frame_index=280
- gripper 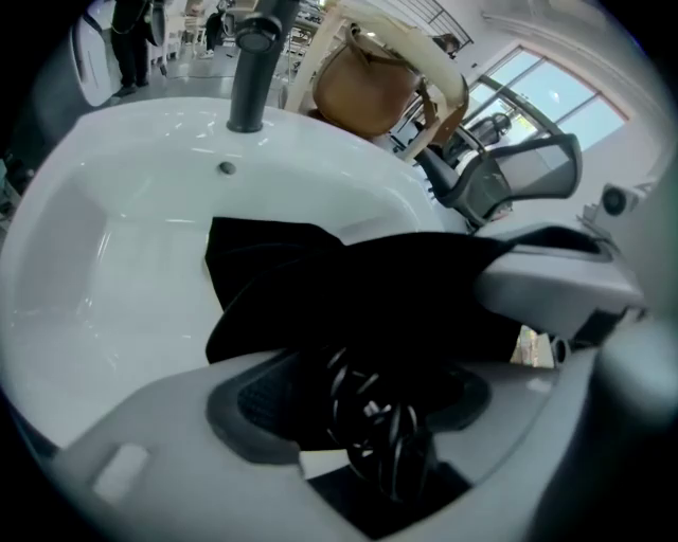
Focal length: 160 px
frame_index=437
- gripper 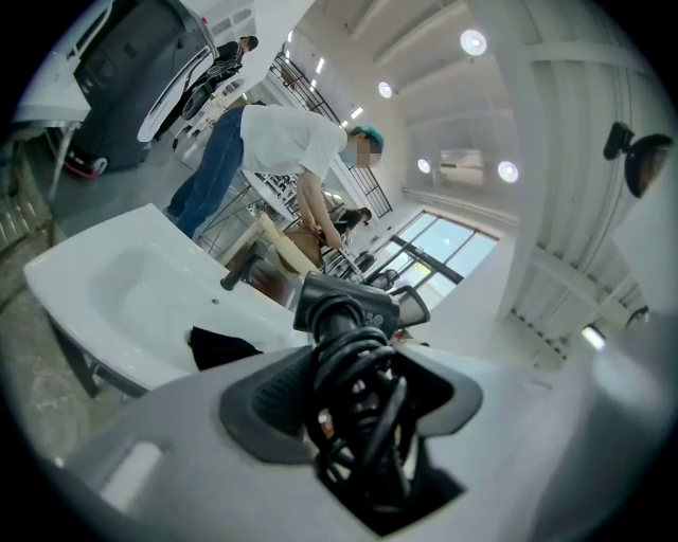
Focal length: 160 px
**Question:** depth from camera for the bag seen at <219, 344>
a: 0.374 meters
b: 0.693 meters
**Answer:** a: 0.374 meters

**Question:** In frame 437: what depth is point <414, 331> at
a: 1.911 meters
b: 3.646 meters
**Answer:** b: 3.646 meters

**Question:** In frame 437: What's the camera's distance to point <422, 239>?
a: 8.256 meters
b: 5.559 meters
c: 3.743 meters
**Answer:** b: 5.559 meters

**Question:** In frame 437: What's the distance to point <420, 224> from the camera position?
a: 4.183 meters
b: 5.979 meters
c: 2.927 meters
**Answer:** b: 5.979 meters

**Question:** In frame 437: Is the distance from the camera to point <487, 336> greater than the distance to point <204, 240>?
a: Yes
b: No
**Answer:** a: Yes

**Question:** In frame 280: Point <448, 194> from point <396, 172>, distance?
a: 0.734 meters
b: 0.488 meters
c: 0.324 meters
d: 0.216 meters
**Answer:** b: 0.488 meters

